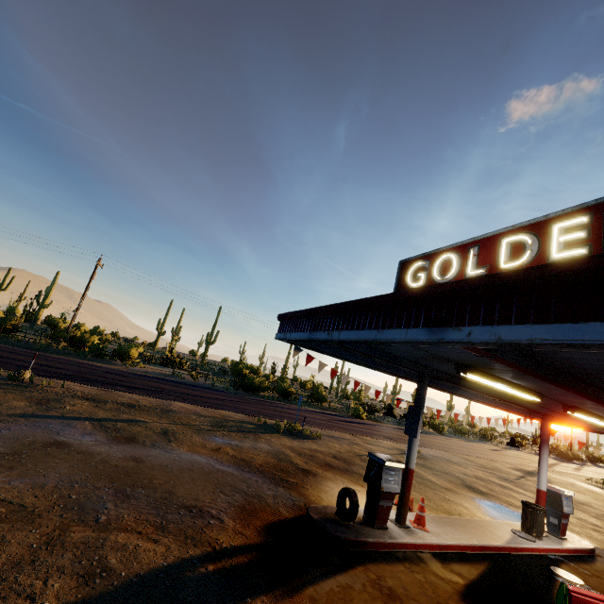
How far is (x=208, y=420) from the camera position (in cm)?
1358

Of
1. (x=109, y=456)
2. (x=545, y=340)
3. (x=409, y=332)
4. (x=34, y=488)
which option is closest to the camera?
(x=545, y=340)

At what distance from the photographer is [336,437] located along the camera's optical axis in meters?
17.3

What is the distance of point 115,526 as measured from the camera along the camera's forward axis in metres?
5.03

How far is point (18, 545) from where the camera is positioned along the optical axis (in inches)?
163

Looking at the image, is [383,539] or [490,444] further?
[490,444]

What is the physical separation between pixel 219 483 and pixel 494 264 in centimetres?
817

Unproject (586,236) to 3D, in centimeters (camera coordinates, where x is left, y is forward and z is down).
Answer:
(-442, 469, -102)

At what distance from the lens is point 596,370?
14.5 feet

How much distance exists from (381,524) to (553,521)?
7.86 m

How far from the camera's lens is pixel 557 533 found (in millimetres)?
10289

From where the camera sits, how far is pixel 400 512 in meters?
7.73

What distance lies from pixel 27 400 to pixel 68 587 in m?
8.89

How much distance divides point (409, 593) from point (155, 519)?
4.74m

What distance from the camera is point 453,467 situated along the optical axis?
17.8 m

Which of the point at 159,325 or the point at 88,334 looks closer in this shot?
the point at 88,334

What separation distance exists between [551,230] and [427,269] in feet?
8.52

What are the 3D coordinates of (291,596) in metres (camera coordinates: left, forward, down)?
(0.16, 4.57, 4.47)

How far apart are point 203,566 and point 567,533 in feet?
45.2

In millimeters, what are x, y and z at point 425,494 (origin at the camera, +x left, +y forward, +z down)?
(-4722, 11578, 7399)

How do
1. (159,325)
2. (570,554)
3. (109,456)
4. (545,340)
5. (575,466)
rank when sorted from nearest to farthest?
(545,340)
(109,456)
(570,554)
(575,466)
(159,325)

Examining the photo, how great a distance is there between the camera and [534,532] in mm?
9586

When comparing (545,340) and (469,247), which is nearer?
(545,340)
